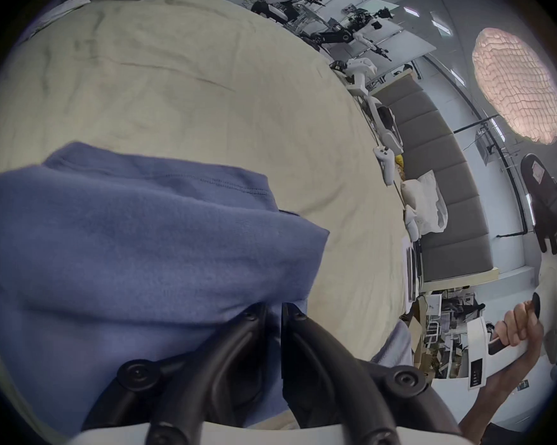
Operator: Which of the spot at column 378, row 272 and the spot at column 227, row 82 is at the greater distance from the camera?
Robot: It's the spot at column 378, row 272.
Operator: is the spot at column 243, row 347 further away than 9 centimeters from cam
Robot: No
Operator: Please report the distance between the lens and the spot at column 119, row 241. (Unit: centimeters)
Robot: It's roughly 6.8 centimeters from the lens.
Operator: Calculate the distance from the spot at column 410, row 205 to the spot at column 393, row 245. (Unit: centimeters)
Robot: About 33.5 centimeters.
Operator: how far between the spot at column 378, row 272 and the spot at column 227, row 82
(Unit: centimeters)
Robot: They're about 35.5 centimeters apart.
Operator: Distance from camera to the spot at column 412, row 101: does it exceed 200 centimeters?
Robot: No
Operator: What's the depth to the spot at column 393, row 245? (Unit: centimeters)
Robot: The spot at column 393, row 245 sits about 36.3 centimeters away.
